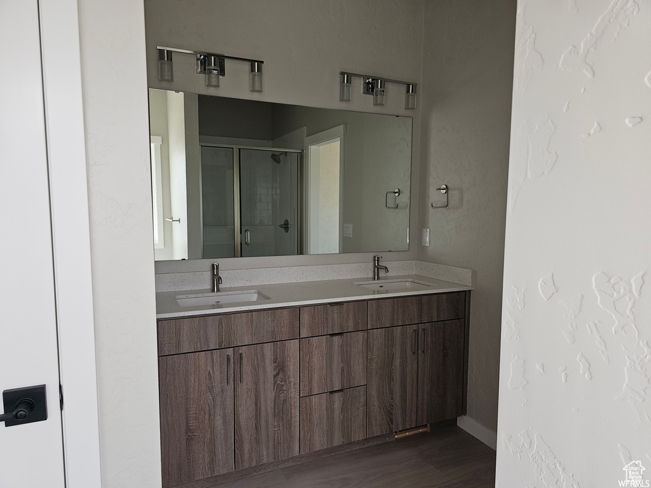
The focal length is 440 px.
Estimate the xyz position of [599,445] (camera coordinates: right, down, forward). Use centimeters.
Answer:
(46, 34, 75)

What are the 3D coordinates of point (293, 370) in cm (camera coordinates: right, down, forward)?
(-17, 65, 227)

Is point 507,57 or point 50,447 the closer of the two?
point 50,447

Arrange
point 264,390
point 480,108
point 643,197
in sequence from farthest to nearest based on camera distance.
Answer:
1. point 480,108
2. point 264,390
3. point 643,197

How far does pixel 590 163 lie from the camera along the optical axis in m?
0.75

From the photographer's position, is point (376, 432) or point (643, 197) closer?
point (643, 197)

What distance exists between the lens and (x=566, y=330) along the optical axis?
0.80m

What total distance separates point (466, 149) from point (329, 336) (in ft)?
4.73

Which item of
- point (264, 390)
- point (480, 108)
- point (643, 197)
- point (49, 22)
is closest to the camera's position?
point (643, 197)

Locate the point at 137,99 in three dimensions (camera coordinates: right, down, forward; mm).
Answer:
(-494, -380, 1157)

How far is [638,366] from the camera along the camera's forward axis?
69cm

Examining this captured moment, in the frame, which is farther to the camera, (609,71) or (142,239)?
(142,239)

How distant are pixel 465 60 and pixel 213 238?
1887mm

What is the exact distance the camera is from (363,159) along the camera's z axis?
297 cm

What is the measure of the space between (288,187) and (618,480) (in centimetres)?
228

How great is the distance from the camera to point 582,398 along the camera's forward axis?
78cm

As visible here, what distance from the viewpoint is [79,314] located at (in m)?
1.10

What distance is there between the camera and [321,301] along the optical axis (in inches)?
90.4

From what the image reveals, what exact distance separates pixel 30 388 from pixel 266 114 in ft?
6.44

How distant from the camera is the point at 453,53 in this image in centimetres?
281

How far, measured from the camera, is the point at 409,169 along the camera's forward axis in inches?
122

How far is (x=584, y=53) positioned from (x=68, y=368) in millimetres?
1304

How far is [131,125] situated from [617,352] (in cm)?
118
